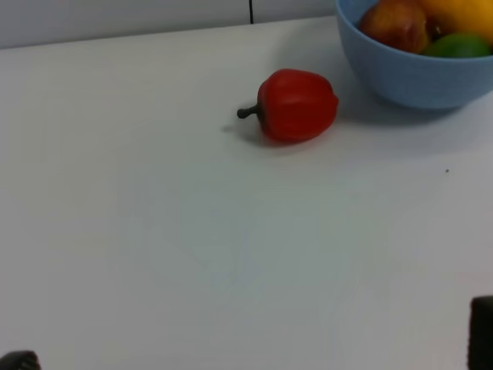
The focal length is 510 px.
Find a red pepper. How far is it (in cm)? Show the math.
Pixel: (296, 103)
Opposite edges: (266, 137), (321, 76)
Size in the image = sqrt((321 - 266)^2 + (137 - 76)^2) = 82 px
Real size: about 7.8 cm
Distance from the camera = focal length * real size / size in the image = 510 * 7.8 / 82 = 48.5 cm
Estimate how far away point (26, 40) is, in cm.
62.2
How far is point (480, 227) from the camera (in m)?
0.445
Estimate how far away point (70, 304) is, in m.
0.395
